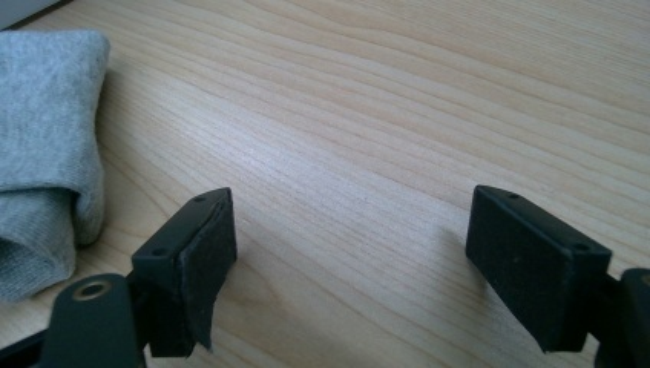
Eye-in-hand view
### Which is closer: pixel (226, 74), the cloth at pixel (42, 146)?
the cloth at pixel (42, 146)

### In the actual world, the cloth at pixel (42, 146) is how far from pixel (226, 74)? Roughly is fine. Don't use digits.
seven centimetres

### Is pixel (164, 253) located more distant from the camera compared to pixel (454, 200)?
no

